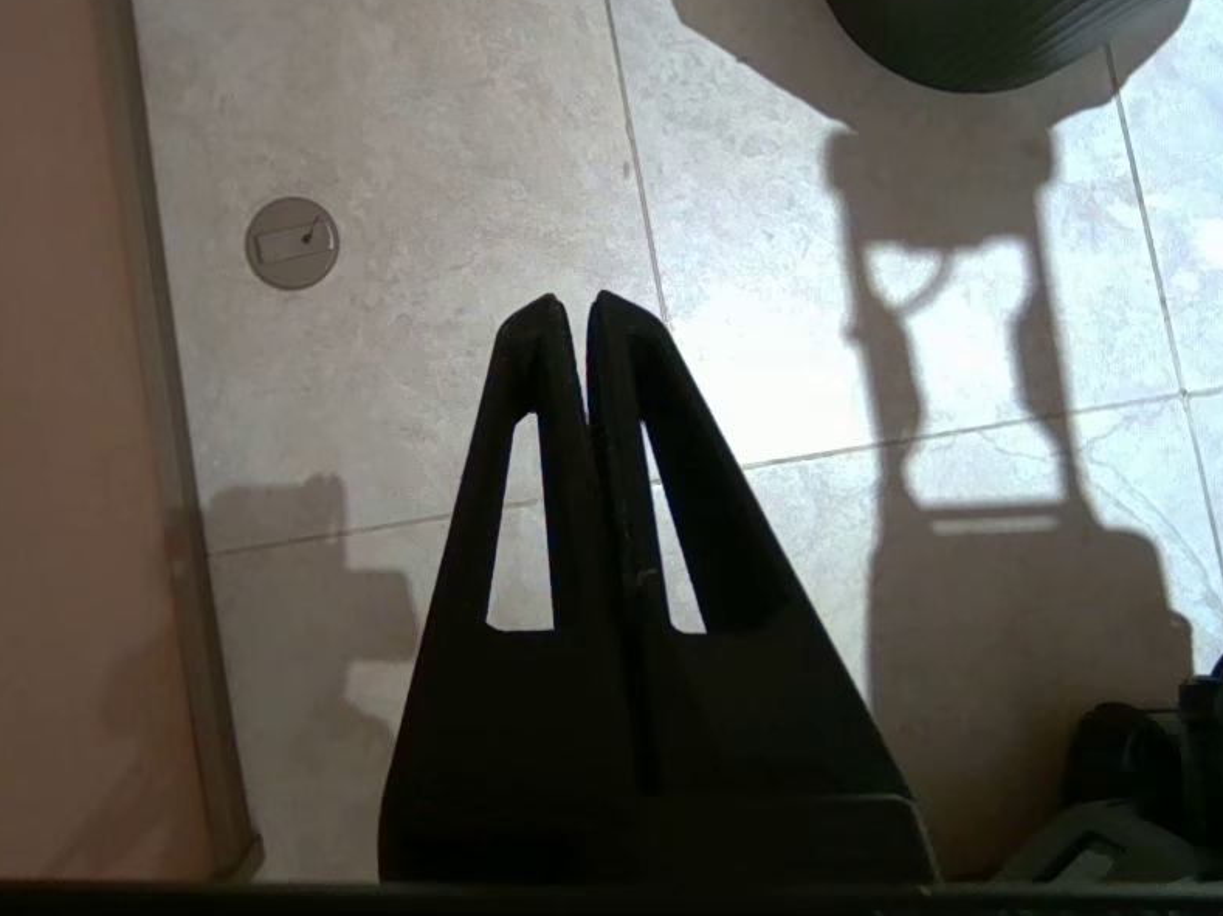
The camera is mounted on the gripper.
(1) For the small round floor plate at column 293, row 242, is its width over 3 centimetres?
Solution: Yes.
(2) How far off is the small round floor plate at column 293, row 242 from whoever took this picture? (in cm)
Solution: About 62.6 centimetres.
